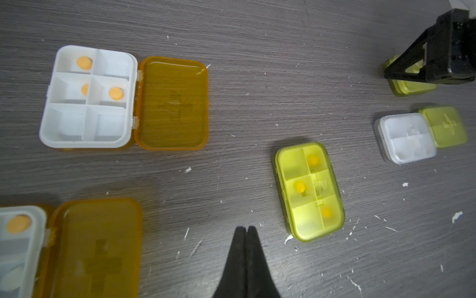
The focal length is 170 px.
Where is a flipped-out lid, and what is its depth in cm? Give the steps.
Location: (171, 126)
Opposite edges: (171, 58), (171, 149)
Size in pixels = 149 − 58 = 91 px
Actual size ≈ 9.9 cm
Distance = focal length × actual size / size in pixels = 170 × 9.9 / 91 = 18.5 cm
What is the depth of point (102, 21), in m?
0.187
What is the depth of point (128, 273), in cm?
13.4
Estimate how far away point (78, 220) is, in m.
0.134
